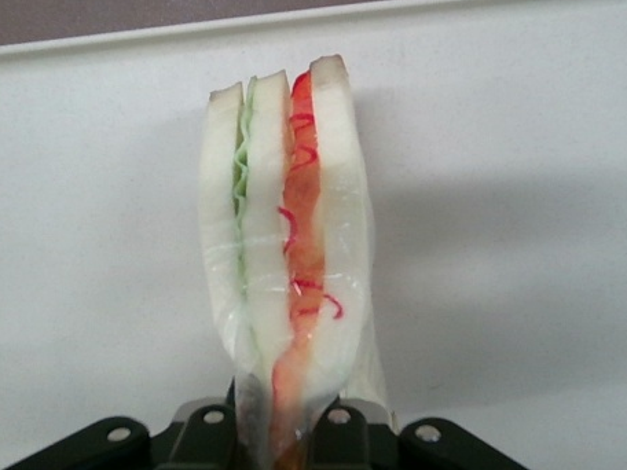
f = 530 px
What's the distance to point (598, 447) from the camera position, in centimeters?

25.9 cm

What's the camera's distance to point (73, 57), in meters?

0.224 m

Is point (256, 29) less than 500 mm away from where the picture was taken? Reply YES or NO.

YES

